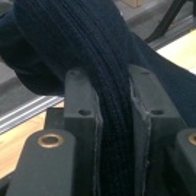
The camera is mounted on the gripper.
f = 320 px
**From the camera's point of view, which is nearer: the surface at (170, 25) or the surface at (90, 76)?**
the surface at (90, 76)

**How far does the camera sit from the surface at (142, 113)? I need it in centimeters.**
8.2 centimetres

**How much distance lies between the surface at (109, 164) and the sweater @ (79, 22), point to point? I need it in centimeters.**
4.7 centimetres

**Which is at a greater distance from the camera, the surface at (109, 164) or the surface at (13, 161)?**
the surface at (13, 161)

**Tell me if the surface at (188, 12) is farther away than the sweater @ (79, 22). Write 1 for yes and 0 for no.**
1

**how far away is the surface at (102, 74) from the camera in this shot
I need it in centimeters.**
9.9 centimetres

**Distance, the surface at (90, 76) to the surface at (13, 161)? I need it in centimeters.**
44.6 centimetres

